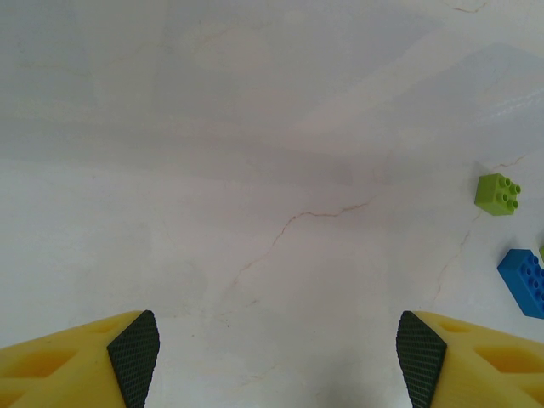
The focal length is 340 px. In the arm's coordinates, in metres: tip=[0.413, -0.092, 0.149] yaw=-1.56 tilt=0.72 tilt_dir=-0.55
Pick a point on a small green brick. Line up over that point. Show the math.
Small green brick: pixel (497, 193)
Going straight down, the gripper lands at: (190, 287)
Gap right in the image ≈ 0.283 m
Gap up in the image ≈ 0.075 m
Image right, in the arm's axes = (cos(yaw), sin(yaw)) = (cos(-1.56), sin(-1.56)) = (0.011, -1.000)
Image up, in the arm's axes = (-sin(yaw), cos(yaw)) = (1.000, 0.011)
Move = gap right × image right + gap up × image up = 0.283 × (0.011, -1.000) + 0.075 × (1.000, 0.011) = (0.078, -0.282) m
New position = tip + move = (0.413, -0.092) + (0.078, -0.282) = (0.491, -0.374) m
Distance to move = √(0.078² + (-0.282)²) = 0.293 m
Lined up to begin with (within 0.02 m)? 0.293 ≥ 0.02, so no
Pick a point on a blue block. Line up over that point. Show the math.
Blue block: pixel (520, 271)
Going straight down, the gripper lands at: (190, 287)
Gap right in the image ≈ 0.309 m
Gap up in the image ≈ 0.001 m
Image right, in the arm's axes = (cos(yaw), sin(yaw)) = (cos(-1.56), sin(-1.56)) = (0.011, -1.000)
Image up, in the arm's axes = (-sin(yaw), cos(yaw)) = (1.000, 0.011)
Move = gap right × image right + gap up × image up = 0.309 × (0.011, -1.000) + 0.001 × (1.000, 0.011) = (0.004, -0.309) m
New position = tip + move = (0.413, -0.092) + (0.004, -0.309) = (0.417, -0.401) m
Distance to move = √(0.004² + (-0.309)²) = 0.309 m
Lined up to begin with (within 0.02 m)? 0.309 ≥ 0.02, so no
